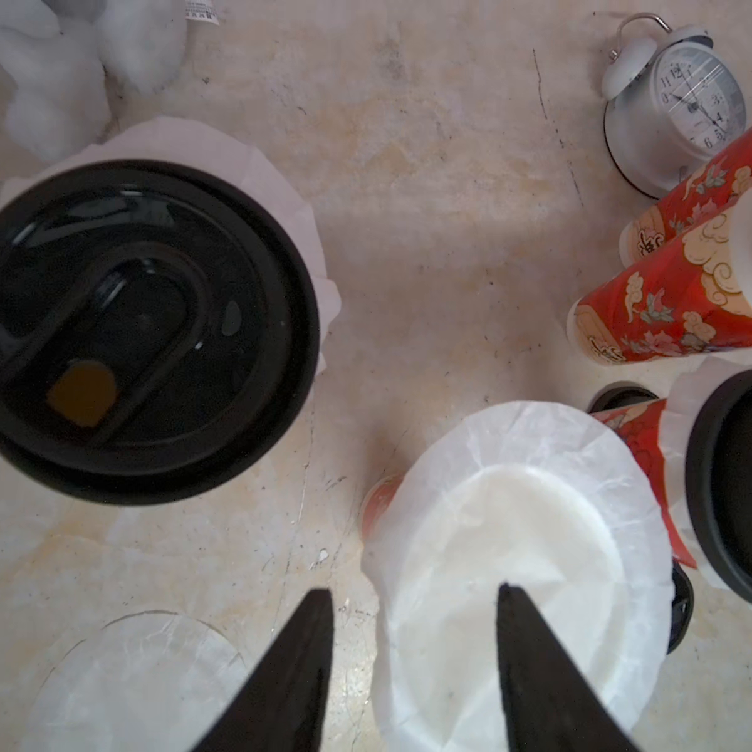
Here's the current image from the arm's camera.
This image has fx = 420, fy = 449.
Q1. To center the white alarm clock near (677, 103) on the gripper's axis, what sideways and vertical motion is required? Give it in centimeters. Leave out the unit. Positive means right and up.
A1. 22.6, 11.6

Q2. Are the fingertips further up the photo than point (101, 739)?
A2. yes

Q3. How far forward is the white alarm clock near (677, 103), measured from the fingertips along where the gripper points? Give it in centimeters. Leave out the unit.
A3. 35.5

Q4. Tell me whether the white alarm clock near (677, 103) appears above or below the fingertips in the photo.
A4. above

